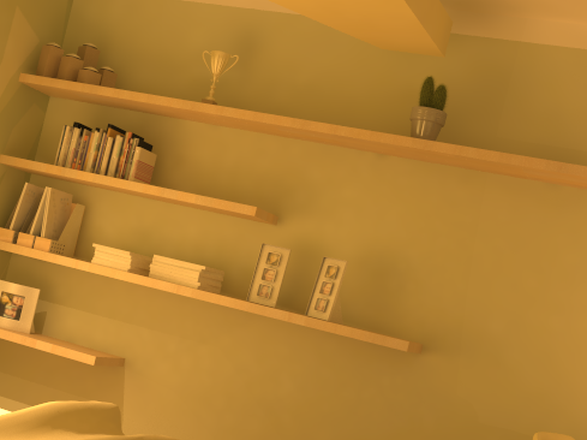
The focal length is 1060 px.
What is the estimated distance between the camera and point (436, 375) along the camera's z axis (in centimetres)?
452

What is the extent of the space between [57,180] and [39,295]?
0.60 metres

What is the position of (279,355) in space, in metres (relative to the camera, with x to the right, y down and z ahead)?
(-0.06, 0.60, 4.73)

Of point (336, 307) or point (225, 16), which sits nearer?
point (336, 307)

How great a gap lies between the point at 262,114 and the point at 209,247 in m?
0.70

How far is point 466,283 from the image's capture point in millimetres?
4542

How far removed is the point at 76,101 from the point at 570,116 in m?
2.31

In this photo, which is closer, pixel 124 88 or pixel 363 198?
pixel 363 198

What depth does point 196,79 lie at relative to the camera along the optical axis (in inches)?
198

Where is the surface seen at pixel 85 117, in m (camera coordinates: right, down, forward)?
(-1.02, -0.51, 5.19)

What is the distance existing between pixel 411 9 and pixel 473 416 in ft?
5.48

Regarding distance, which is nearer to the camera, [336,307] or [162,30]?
[336,307]

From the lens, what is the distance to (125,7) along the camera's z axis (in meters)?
5.21

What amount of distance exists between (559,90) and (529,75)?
0.46 feet

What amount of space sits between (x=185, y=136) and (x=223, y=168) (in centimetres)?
26

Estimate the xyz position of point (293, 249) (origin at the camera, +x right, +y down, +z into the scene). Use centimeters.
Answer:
(0, 13, 478)

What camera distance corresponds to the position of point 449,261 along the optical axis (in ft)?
15.0

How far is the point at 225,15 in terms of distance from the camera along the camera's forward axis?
504 cm

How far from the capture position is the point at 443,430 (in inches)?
176

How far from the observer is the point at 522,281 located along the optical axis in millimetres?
4476

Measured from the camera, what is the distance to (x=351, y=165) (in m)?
4.76
